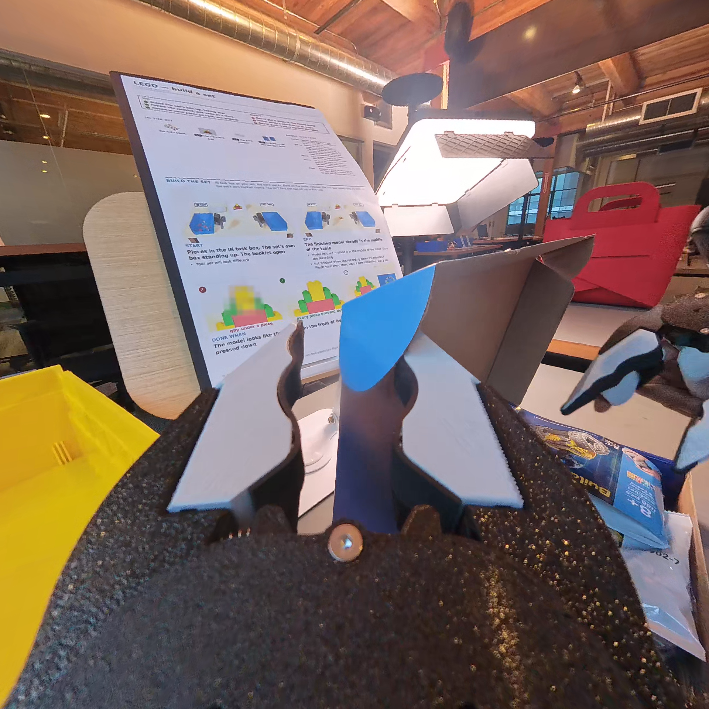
Give the depth of the lit lamp at pixel (452, 173) relative to the camera. In millimeters, please. Roughly is fine. Digits only.
Answer: 575
Give the depth of the cardboard box lid at pixel (495, 307) relative to the camera. In millimeters, please. Roughly is fine. Digits only.
Answer: 246
Give the depth of the yellow bin at pixel (57, 460) relative to the camera. In millimeters, please. Roughly is fine. Digits only.
Answer: 316
Give the depth of the point at (255, 417) relative to the camera. In millimeters, please. Roughly is fine. Digits only.
Answer: 82
Give the depth of the red bag at pixel (621, 253) relative to the camera. In millimeters, please. Roughly is fine. Digits only.
Answer: 833
Give the depth of the point at (31, 564) relative to the camera. In millimeters, please. Roughly is fine. Digits only.
Answer: 224
What distance separates the white instruction board at pixel (249, 215) from the camera in millimeters? Roughly is fine. Digits only.
Answer: 351
Depth check: is the point at (423, 678) in front of the point at (386, 490) from the camera's point of view?
Answer: Yes.
